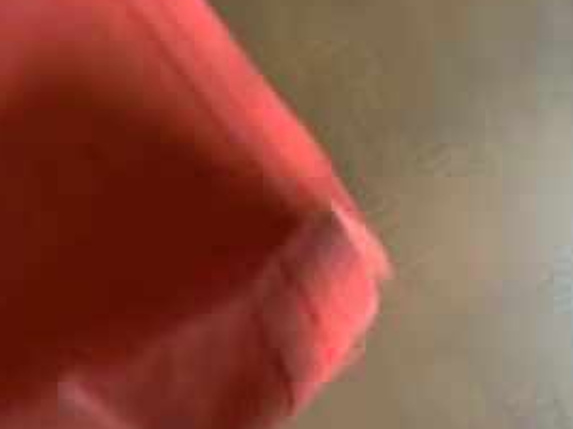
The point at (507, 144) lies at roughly 6.7in from the camera.
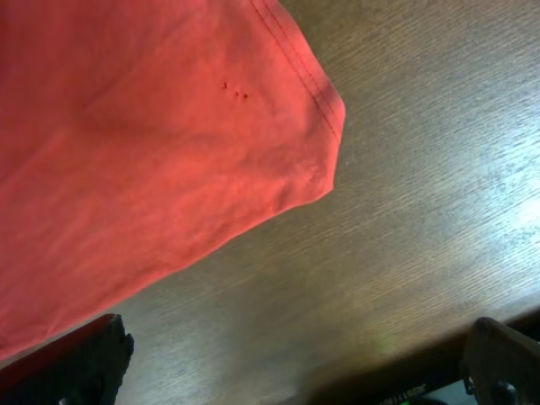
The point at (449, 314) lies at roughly 10.8in from the camera.
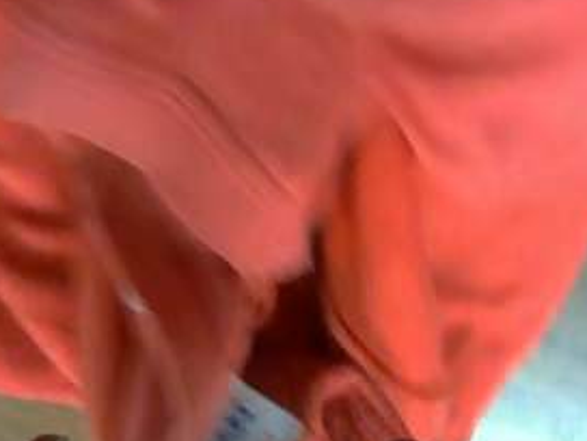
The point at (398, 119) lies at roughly 7.0in from the camera.
